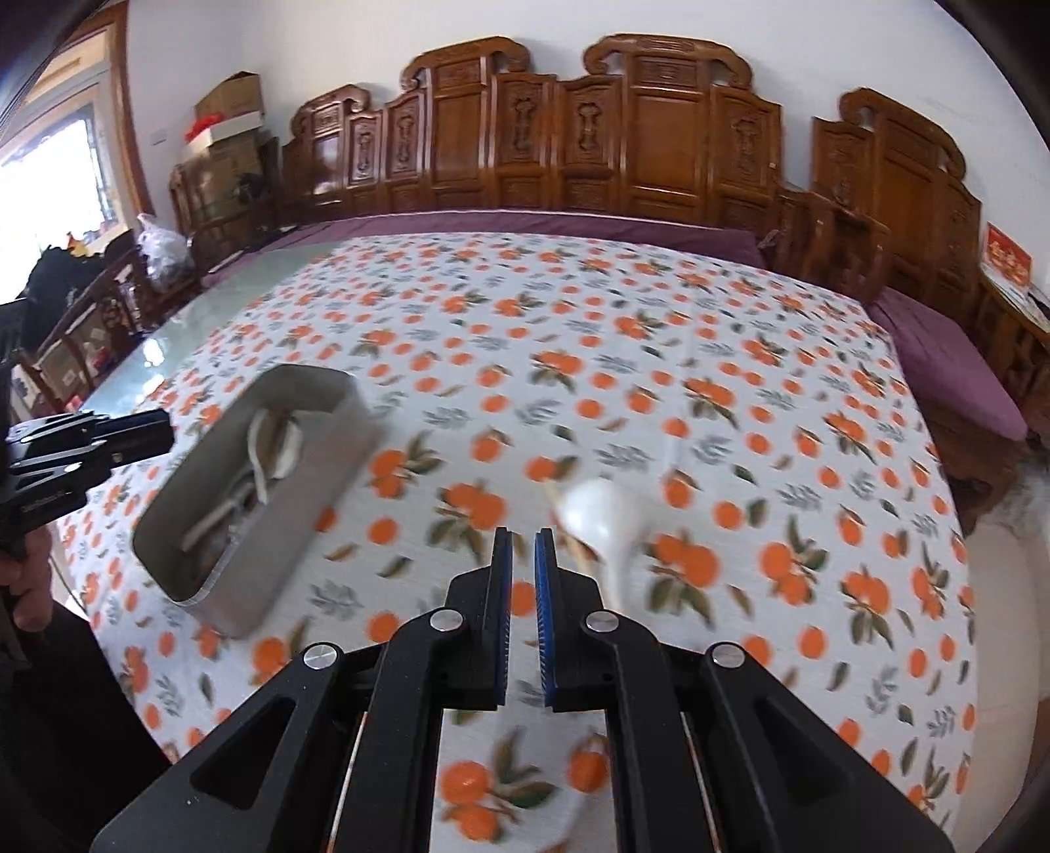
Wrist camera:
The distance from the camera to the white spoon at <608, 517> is 22.5 centimeters.
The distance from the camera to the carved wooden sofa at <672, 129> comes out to 86.9 centimeters.
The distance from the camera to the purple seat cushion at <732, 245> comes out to 87.5 centimeters.
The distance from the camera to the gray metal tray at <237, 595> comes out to 18.3 centimeters.
